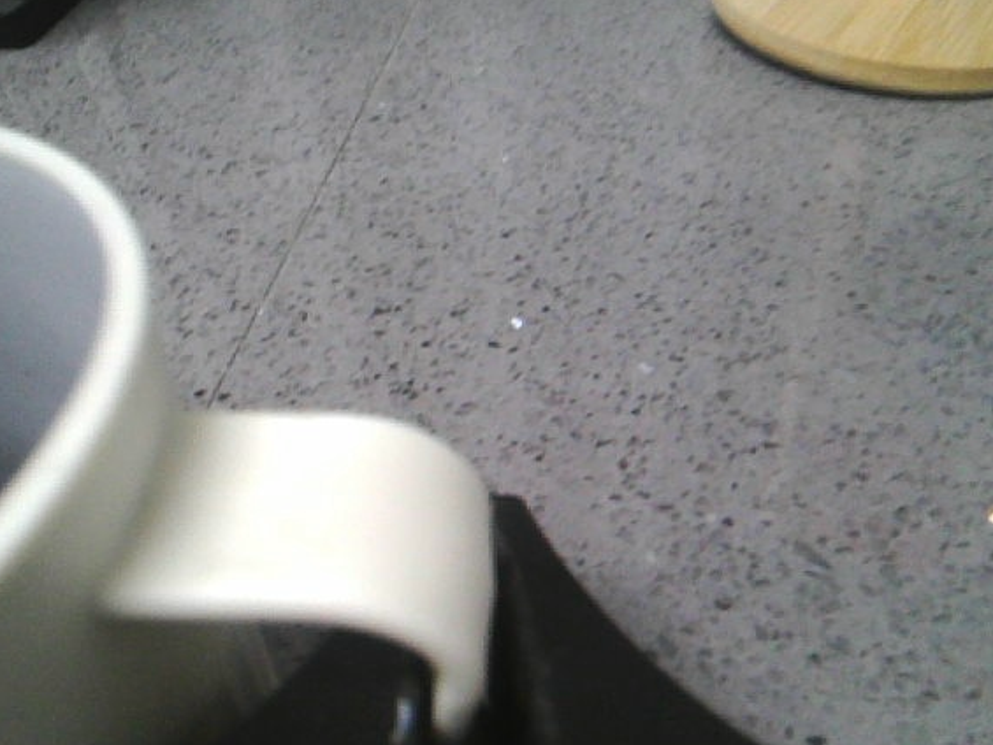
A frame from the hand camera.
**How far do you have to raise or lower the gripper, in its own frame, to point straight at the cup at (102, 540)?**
34 mm up

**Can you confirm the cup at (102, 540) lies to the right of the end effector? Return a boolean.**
false

